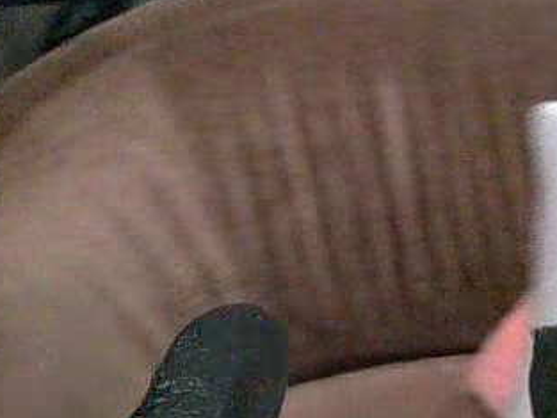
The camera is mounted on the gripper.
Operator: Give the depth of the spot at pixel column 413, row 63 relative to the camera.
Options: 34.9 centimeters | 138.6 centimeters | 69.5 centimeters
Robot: 69.5 centimeters
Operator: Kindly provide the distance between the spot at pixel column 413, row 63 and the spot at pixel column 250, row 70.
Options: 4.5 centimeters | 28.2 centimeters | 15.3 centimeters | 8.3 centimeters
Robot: 15.3 centimeters
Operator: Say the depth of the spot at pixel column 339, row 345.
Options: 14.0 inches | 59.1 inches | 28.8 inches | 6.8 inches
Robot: 28.8 inches
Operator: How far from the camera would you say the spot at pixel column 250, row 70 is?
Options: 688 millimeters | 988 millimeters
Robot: 688 millimeters
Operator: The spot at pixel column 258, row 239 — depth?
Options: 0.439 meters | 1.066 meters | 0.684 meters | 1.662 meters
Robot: 0.684 meters
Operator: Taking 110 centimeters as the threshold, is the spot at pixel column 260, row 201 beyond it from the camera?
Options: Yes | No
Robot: No
